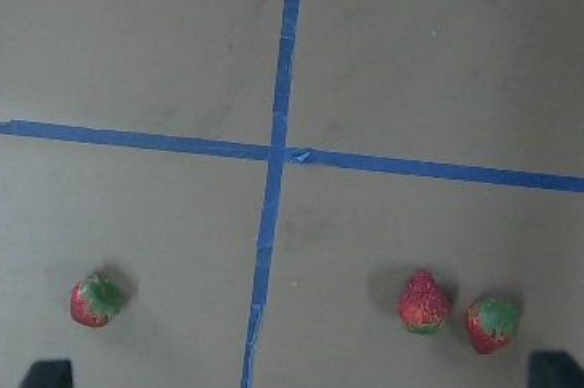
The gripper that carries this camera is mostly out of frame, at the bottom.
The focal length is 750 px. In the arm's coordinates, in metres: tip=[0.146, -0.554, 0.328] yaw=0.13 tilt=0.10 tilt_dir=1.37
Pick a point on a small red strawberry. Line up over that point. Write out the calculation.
Small red strawberry: pixel (97, 299)
Spot straight below the gripper: (247, 190)
Gap right in the image ≈ -0.097 m
Gap up in the image ≈ -0.063 m
Image right, in the arm's axes = (cos(yaw), sin(yaw)) = (cos(0.13), sin(0.13)) = (0.992, 0.130)
Image up, in the arm's axes = (-sin(yaw), cos(yaw)) = (-0.130, 0.992)
Move = gap right × image right + gap up × image up = -0.097 × (0.992, 0.130) + (-0.063) × (-0.130, 0.992) = (-0.088, -0.075) m
New position = tip + move = (0.146, -0.554) + (-0.088, -0.075) = (0.058, -0.629) m
Distance to move = √((-0.088)² + (-0.075)²) = 0.116 m
Lined up to begin with (within 0.02 m)? 0.116 ≥ 0.02, so no
